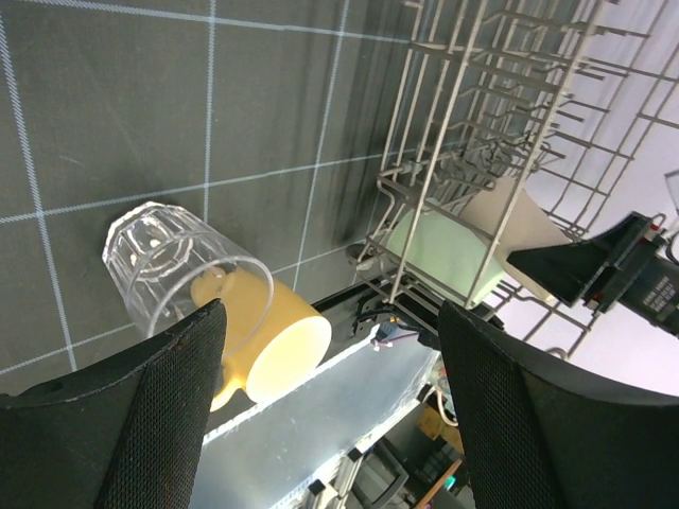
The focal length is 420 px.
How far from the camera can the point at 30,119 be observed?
20.8cm

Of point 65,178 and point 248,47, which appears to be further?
point 248,47

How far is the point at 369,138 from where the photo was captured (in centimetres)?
40.6

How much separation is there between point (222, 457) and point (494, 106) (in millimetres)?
580

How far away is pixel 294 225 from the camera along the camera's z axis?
1.299ft

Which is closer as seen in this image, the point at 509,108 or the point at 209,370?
the point at 209,370

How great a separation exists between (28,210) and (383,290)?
1.451 feet

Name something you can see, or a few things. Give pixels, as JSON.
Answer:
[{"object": "glass", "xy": [175, 265]}]

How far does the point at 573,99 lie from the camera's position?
0.627 meters

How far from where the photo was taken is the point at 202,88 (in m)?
0.263

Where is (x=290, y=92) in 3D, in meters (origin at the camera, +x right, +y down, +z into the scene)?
(-0.038, -0.123, 0.311)

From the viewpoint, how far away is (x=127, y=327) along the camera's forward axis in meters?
0.320

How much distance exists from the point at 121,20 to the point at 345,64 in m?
0.172

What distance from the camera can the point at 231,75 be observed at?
10.70 inches

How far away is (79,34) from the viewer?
204 mm

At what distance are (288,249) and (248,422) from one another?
254 mm

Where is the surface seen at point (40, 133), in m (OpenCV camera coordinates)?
(-0.156, -0.064, 0.214)

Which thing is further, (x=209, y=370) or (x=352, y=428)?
(x=352, y=428)
